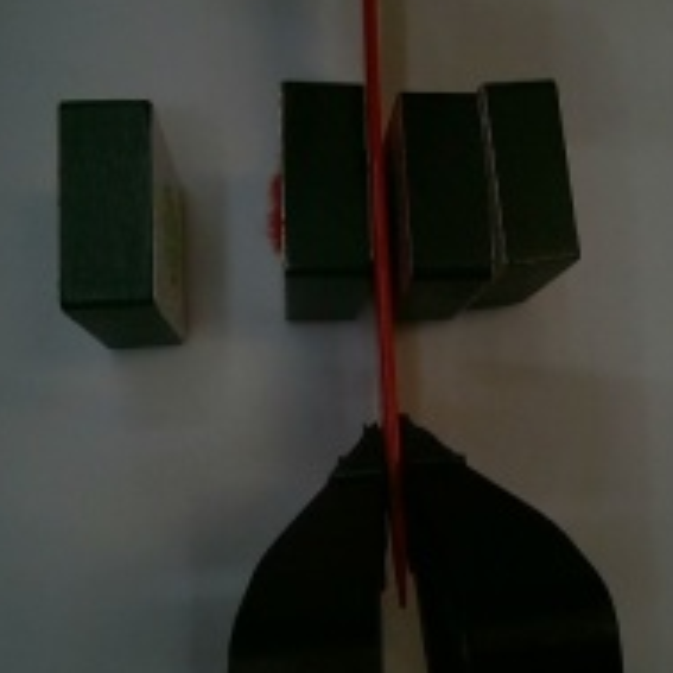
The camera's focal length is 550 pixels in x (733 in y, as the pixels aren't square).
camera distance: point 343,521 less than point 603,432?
yes
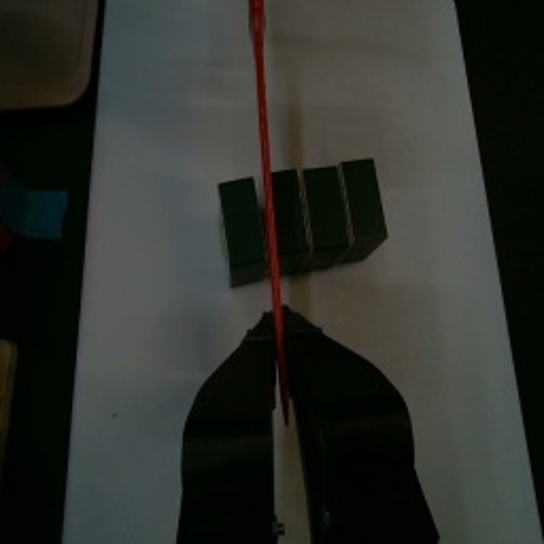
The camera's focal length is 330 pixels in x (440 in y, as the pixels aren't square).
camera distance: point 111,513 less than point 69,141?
yes
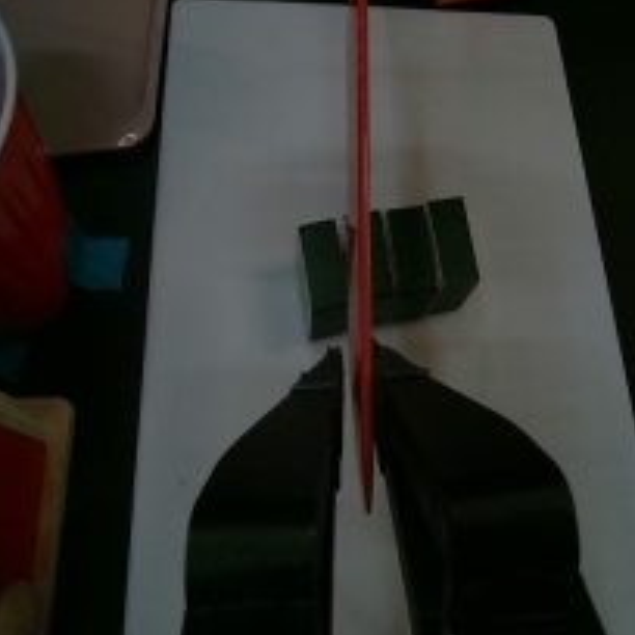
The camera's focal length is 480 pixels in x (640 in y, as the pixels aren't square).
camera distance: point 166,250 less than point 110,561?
no
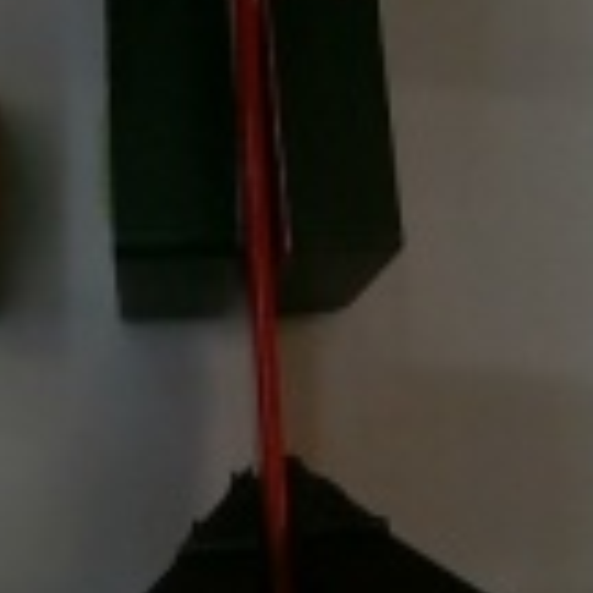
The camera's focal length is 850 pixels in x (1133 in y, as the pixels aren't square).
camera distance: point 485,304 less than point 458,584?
no
